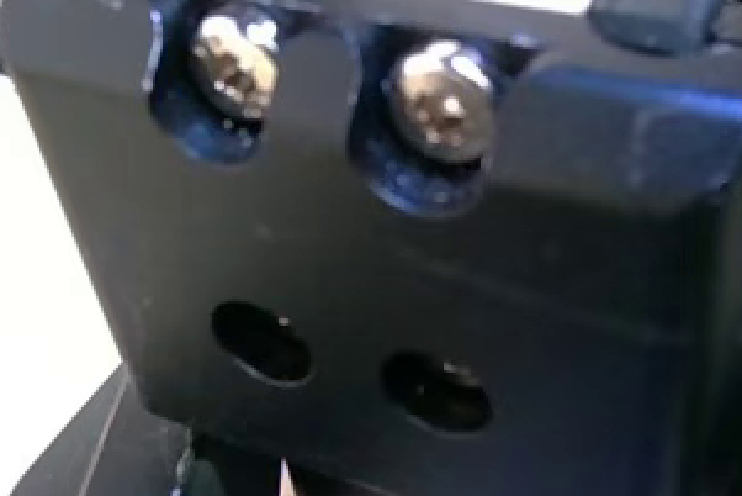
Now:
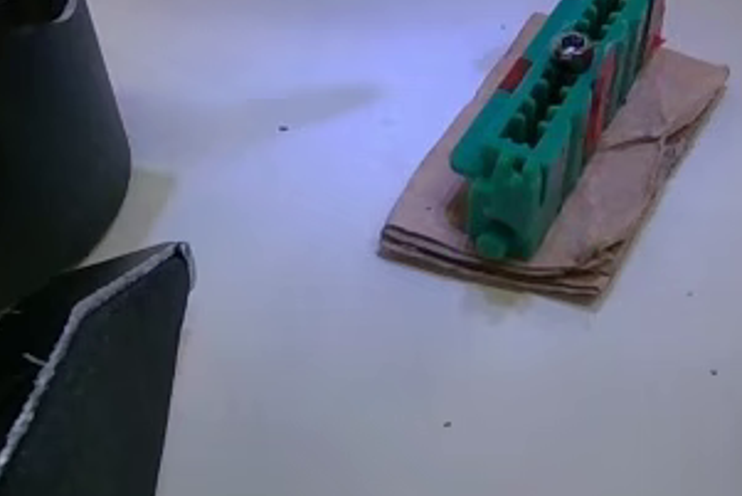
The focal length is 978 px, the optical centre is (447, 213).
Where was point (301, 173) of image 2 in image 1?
out of view
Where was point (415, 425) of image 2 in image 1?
out of view
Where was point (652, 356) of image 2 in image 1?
out of view
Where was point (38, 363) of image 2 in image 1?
on the gripper
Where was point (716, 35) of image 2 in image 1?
out of view
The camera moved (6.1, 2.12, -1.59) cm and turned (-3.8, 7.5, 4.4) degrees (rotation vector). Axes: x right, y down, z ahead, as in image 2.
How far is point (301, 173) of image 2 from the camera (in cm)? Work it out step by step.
Match in image 1: out of view, so can't triangulate
Depth ≈ 12.2 cm
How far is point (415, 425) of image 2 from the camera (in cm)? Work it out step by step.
Match in image 1: out of view, so can't triangulate
Depth ≈ 9.7 cm
